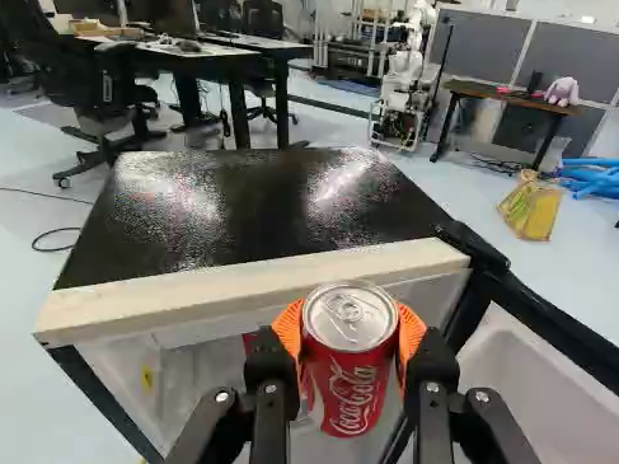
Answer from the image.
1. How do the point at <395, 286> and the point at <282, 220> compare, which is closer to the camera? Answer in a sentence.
The closer one is the point at <395, 286>.
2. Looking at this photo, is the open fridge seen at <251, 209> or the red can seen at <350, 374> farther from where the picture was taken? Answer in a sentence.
The open fridge is the more distant one.
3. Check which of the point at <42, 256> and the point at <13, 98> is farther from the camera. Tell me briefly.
Looks like the point at <13, 98>.
